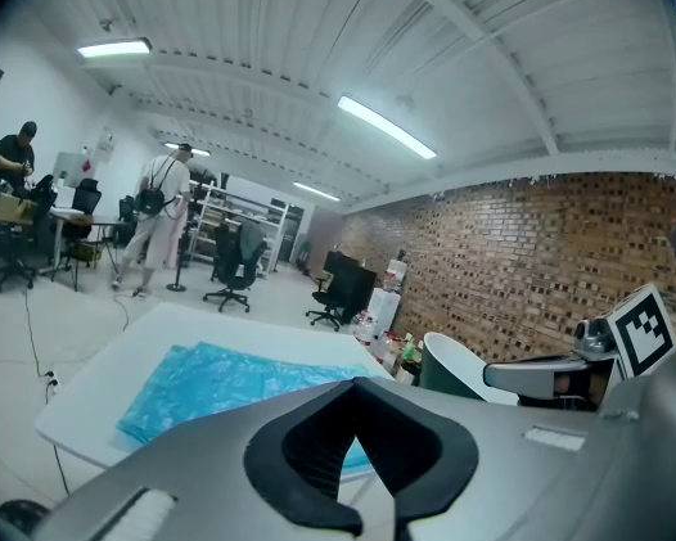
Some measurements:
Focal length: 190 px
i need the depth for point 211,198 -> Looks like 151.9 in.
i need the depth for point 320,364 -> Looks like 21.6 in.
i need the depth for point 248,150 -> Looks like 142.0 in.
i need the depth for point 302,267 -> Looks like 214.9 in.
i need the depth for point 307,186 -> Looks like 165.9 in.
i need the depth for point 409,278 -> Looks like 99.6 in.
